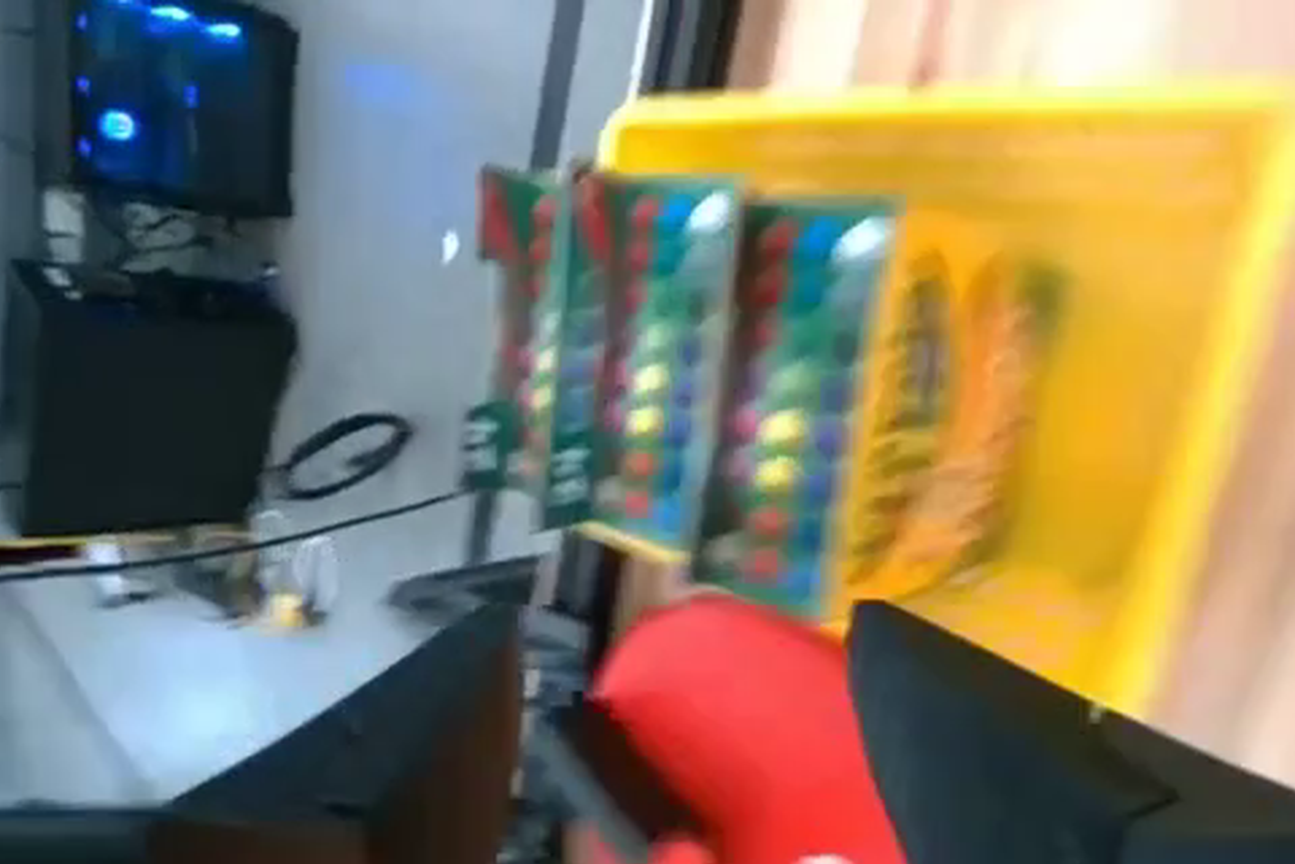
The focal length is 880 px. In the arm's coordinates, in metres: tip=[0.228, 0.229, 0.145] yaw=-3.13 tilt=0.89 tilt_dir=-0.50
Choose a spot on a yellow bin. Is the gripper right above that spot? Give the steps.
Yellow bin: pixel (1134, 184)
Going straight down, the gripper lands at: (1097, 588)
Offset right in the picture ~ 0.014 m
Offset up in the picture ~ 0.090 m
Picture right, in the arm's axes = (cos(yaw), sin(yaw)) = (cos(-3.13), sin(-3.13)) = (-1.000, -0.012)
Picture up, in the arm's axes = (-sin(yaw), cos(yaw)) = (0.012, -1.000)
Move = offset right * picture right + offset up * picture up = 0.014 * (-1.000, -0.012) + 0.090 * (0.012, -1.000) = (-0.013, -0.090) m
New position = tip + move = (0.228, 0.229) + (-0.013, -0.090) = (0.215, 0.139) m
Distance to move = sqrt((-0.013)**2 + (-0.090)**2) = 0.091 m
Lined up (within 0.02 m)? 0.091 >= 0.02, so no
